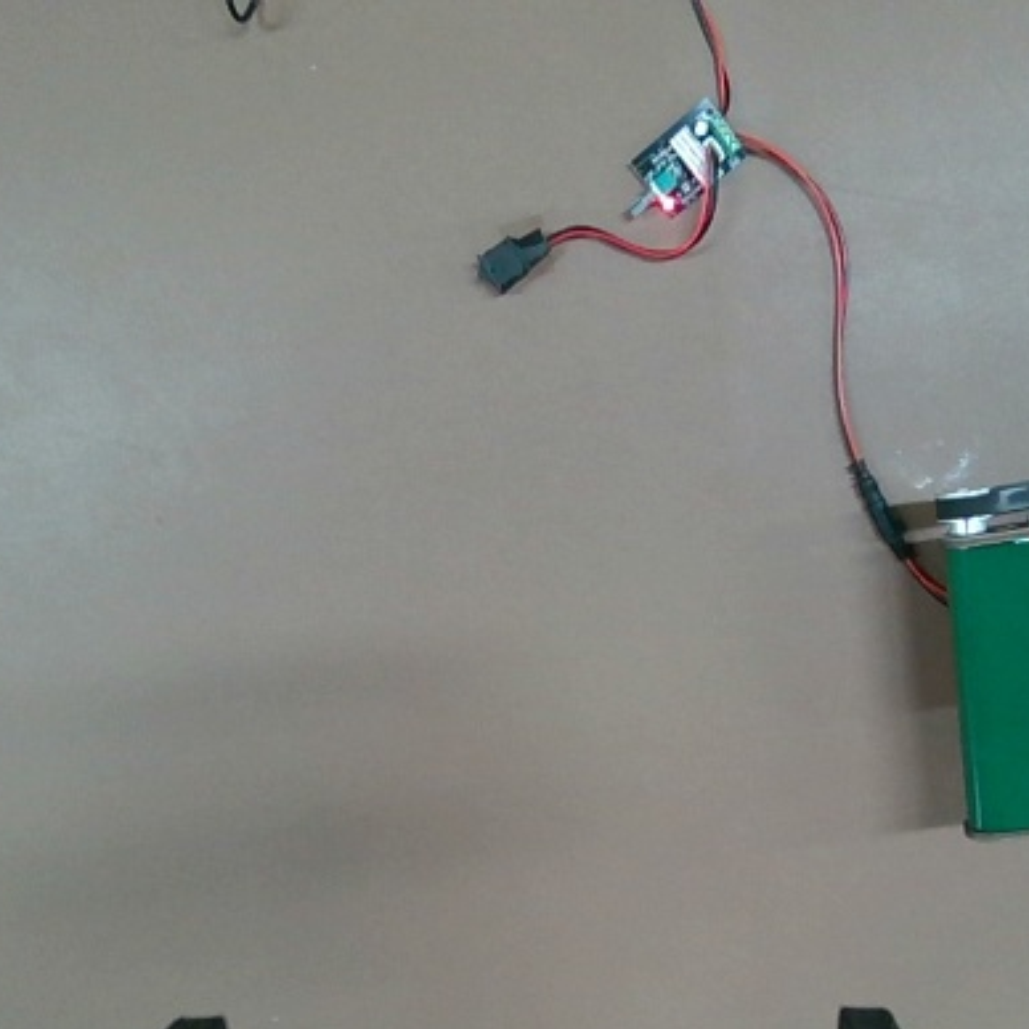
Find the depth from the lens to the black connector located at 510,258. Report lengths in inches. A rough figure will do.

Maybe 21 in.

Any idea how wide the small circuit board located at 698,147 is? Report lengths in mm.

Probably around 36 mm.

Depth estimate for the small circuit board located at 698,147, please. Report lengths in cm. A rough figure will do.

I'd estimate 52 cm.

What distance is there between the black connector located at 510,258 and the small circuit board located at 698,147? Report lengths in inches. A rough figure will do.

roughly 4 in

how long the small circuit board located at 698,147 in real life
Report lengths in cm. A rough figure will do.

It's about 6 cm long.

